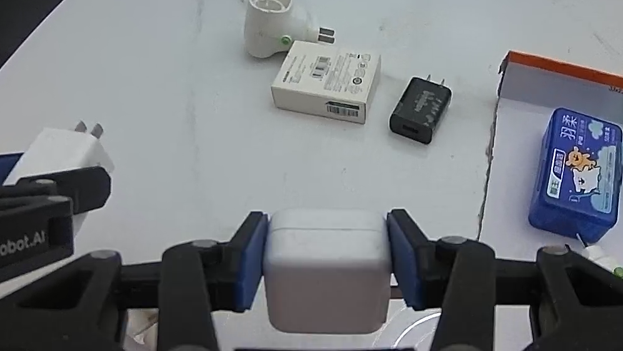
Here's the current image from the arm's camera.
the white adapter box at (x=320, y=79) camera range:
36.4 cm
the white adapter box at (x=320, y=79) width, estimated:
7.8 cm
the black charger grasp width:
3.4 cm
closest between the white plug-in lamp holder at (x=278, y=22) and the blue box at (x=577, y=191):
The blue box
